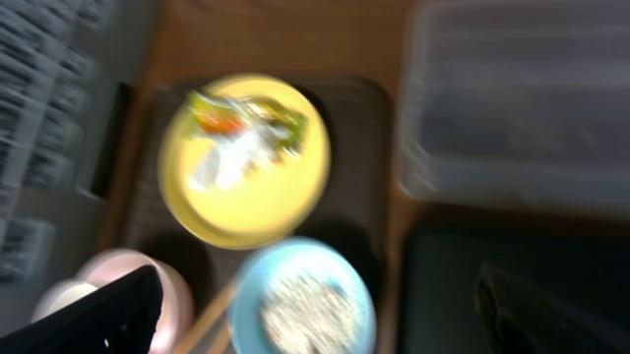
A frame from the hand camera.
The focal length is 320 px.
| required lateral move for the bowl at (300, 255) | left |
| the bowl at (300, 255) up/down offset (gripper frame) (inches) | 4.8 down |
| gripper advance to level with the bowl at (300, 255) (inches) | 6.7 |
